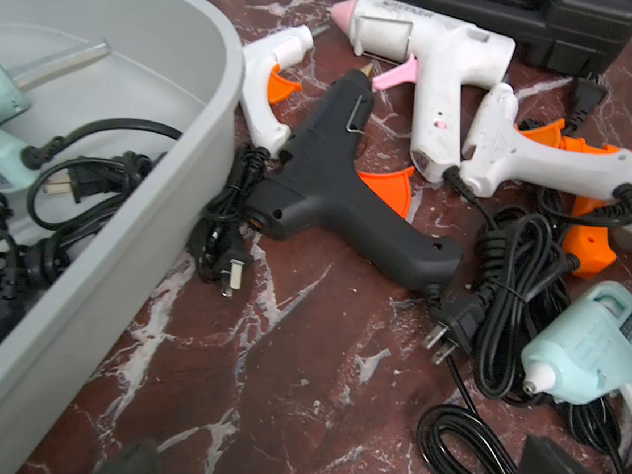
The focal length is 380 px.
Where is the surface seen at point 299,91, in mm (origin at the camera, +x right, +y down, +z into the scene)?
(-14, -120, 338)

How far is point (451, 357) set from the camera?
214 mm

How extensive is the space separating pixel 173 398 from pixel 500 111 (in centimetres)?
29.7

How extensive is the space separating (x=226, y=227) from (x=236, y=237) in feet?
0.04

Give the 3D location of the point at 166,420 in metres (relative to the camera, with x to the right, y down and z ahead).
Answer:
(-0.085, 0.098, 0.224)

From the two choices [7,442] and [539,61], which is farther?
[539,61]

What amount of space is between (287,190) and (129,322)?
0.12m

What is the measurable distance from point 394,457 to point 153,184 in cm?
18.5

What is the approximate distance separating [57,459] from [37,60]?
305 mm

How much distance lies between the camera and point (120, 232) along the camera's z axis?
17.3cm

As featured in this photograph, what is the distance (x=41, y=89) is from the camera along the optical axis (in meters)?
0.34

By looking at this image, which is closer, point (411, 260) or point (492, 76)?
point (411, 260)

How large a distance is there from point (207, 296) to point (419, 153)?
176 millimetres

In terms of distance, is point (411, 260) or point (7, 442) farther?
point (411, 260)

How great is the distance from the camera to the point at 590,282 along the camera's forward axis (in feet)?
0.83

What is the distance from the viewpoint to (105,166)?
0.862 feet

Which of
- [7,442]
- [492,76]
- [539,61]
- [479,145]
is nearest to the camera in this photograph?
[7,442]

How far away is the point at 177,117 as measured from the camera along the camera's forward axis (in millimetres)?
316

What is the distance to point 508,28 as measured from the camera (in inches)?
12.64

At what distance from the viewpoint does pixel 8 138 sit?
240 mm

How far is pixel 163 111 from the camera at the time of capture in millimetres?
321

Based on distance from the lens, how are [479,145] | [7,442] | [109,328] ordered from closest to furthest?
[7,442] < [109,328] < [479,145]

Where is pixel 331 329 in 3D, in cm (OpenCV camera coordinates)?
(1.0, 5.5, 24.5)
